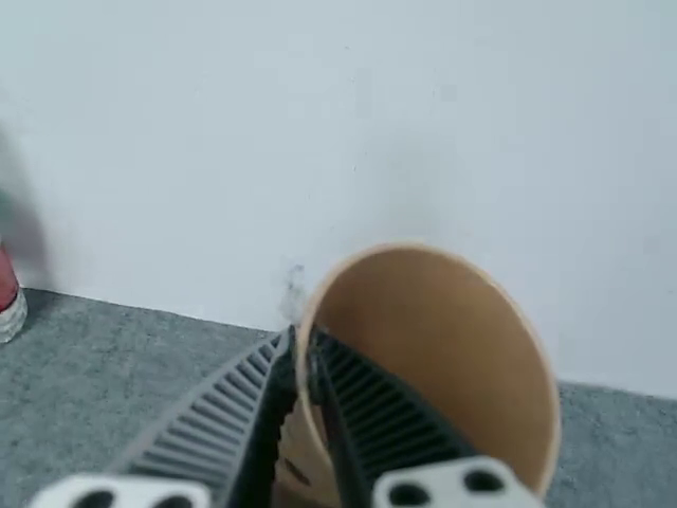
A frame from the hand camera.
The distance from the camera to the spot at pixel (623,459) is 38.1 cm.
The distance from the camera to the spot at pixel (291,187) is 31.1 cm.
The distance from the camera to the spot at pixel (469,110) is 26.1 cm.
The distance from the camera to the spot at pixel (226,258) is 36.3 cm.
